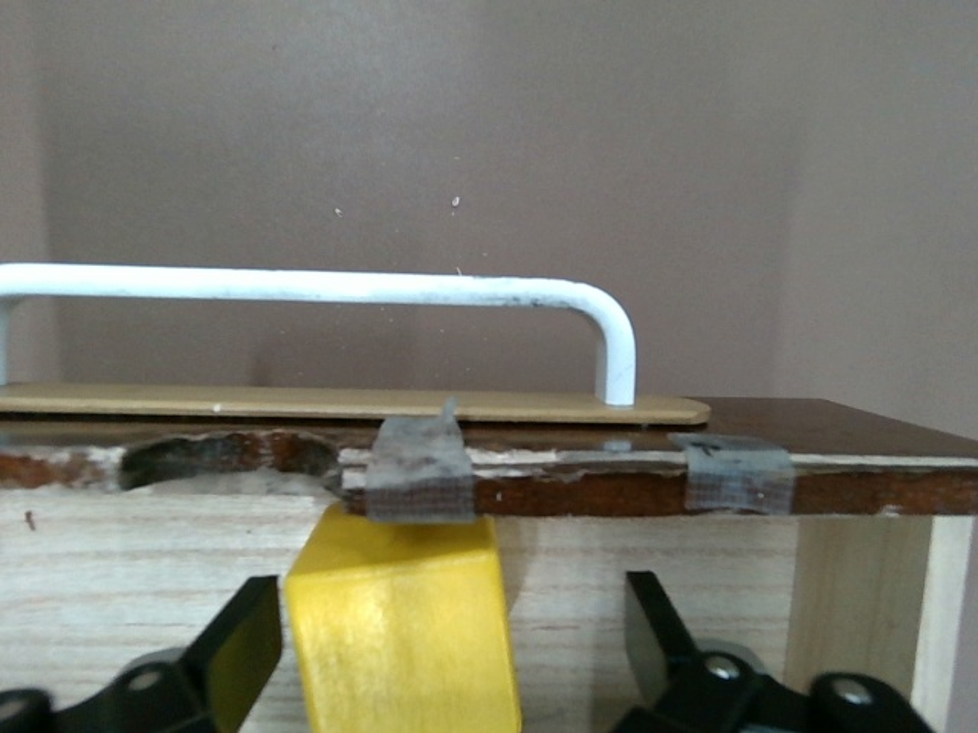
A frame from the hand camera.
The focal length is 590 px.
Query: The yellow block: left or right of the hand? Format: JSON
Result: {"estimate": "left"}
Query: In the gripper frame, how far must I translate up or down so I'm aligned with the white handle in centimeters? Format: JSON Positive means up.
Result: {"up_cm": 8.3}
Query: side-to-side offset of the white handle from fingertips
(Unit: centimeters) Format: JSON Use signs: + is right.
Result: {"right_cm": -9.8}
